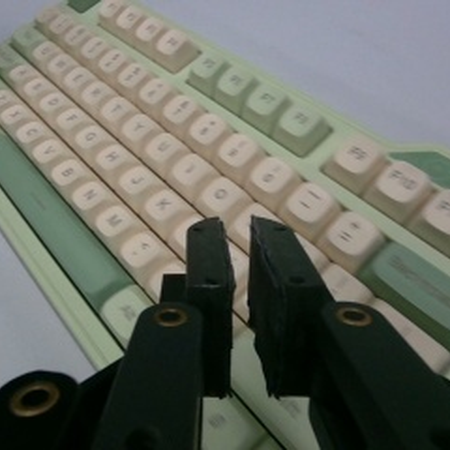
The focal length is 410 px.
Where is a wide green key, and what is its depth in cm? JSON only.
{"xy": [424, 285], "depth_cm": 12.7}
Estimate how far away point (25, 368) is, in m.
0.169
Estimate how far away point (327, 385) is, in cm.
6.5
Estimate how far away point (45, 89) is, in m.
0.219
